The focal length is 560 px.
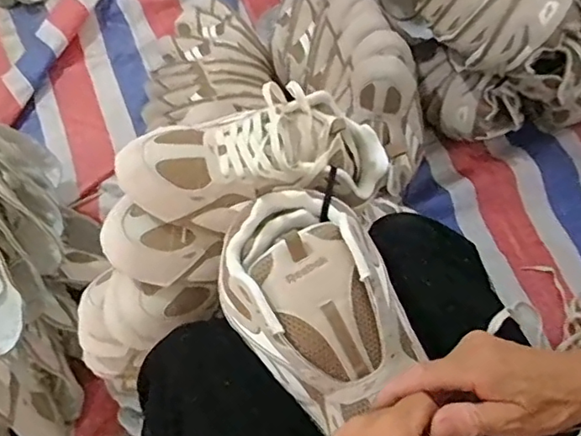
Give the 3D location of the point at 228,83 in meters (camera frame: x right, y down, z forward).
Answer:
(-0.101, -0.217, 0.899)

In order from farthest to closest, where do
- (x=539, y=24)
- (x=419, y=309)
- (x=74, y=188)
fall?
(x=74, y=188)
(x=539, y=24)
(x=419, y=309)

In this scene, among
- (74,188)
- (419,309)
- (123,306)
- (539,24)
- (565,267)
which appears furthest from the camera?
(74,188)

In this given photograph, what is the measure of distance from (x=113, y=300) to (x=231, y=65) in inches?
19.27

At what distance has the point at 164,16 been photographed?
118.6cm

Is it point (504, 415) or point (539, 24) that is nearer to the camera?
point (504, 415)

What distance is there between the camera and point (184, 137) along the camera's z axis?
52.3 centimetres

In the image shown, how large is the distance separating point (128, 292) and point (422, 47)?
63.9 centimetres

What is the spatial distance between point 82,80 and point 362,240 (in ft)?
2.830

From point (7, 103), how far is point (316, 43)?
23.14 inches

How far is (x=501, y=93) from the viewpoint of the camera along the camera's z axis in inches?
35.57

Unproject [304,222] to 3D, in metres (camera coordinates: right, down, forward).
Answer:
(0.012, 0.004, 0.469)

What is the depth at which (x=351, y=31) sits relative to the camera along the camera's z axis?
0.853 metres

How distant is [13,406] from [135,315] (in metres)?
0.308

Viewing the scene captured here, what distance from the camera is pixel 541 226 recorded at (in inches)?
35.72

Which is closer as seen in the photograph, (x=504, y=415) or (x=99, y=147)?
(x=504, y=415)

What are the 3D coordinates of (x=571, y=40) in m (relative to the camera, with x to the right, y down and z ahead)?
(0.410, -0.259, 0.816)

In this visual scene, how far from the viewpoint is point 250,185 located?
513mm

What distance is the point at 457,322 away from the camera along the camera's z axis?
1.583 ft

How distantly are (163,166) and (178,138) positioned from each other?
37 mm

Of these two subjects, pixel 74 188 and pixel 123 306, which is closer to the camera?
pixel 123 306

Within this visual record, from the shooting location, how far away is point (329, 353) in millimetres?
413

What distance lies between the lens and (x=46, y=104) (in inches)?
42.17
